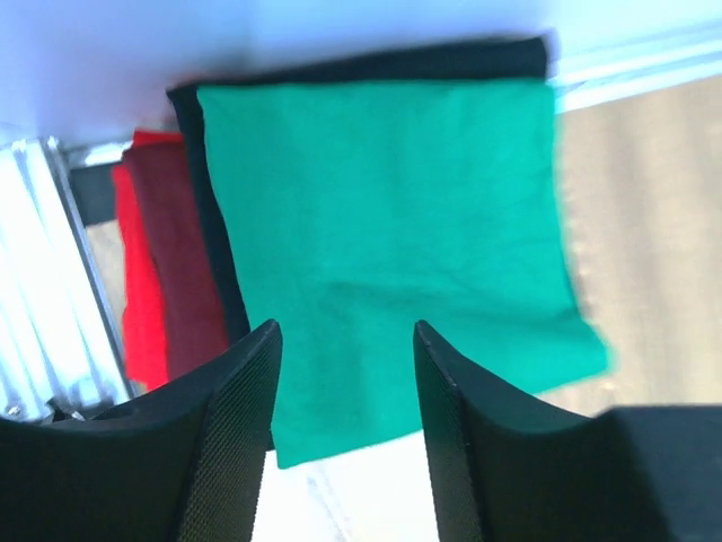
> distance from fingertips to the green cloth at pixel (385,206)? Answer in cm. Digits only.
12.8
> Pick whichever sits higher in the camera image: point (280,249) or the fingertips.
point (280,249)
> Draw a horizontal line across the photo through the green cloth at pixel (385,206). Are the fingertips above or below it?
below
